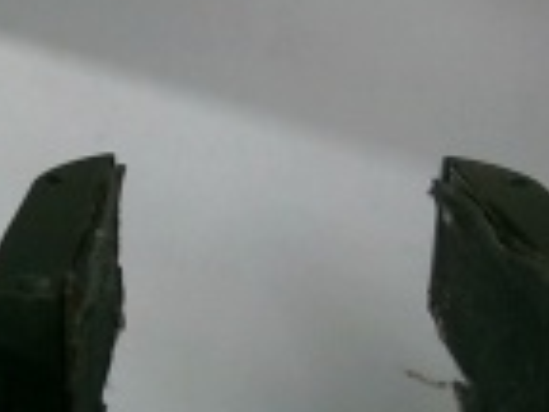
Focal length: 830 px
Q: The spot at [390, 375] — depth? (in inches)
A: 6.2 in
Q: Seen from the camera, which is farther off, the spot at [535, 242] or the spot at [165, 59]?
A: The spot at [165, 59]
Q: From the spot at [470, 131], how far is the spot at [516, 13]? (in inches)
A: 1.5 in
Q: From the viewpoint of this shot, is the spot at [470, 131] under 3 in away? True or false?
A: False
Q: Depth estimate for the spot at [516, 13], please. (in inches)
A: 8.1 in
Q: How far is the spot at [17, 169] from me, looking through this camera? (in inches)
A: 7.2 in
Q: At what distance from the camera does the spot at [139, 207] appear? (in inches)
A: 7.0 in
